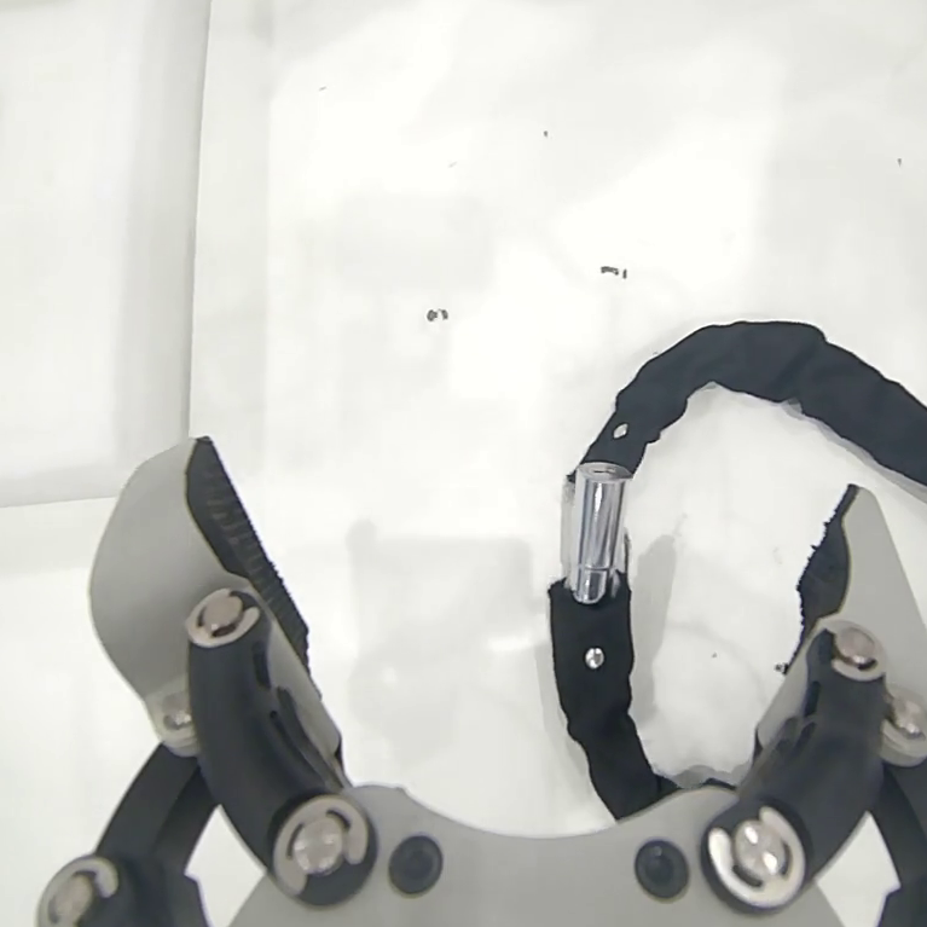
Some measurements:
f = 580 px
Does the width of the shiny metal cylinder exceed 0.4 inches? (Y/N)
Y.

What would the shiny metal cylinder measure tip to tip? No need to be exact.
Around 2 inches.

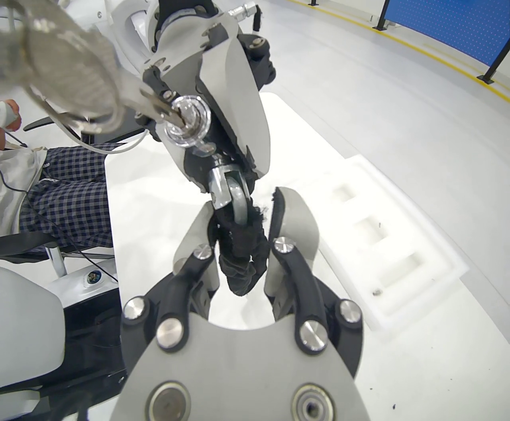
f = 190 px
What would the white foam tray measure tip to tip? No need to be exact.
Around 13 inches.

